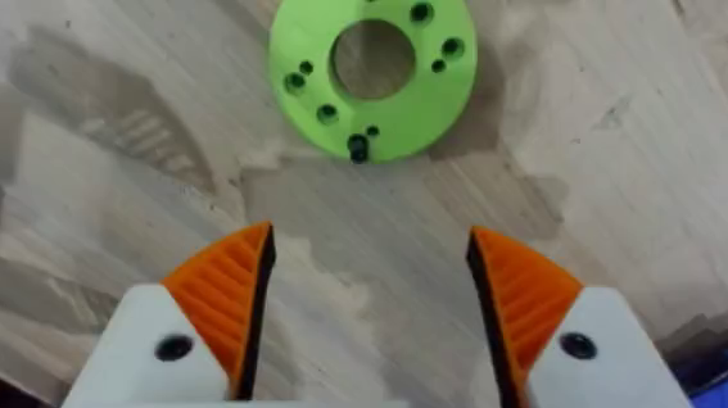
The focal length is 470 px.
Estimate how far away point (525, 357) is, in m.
0.100
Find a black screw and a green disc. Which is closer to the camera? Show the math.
Black screw: pixel (578, 344), depth ≈ 10.2 cm
Green disc: pixel (369, 130), depth ≈ 21.8 cm
Comparison: 10.2 < 21.8
Closer to the camera: black screw
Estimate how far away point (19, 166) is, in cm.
24.6
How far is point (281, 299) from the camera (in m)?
0.286
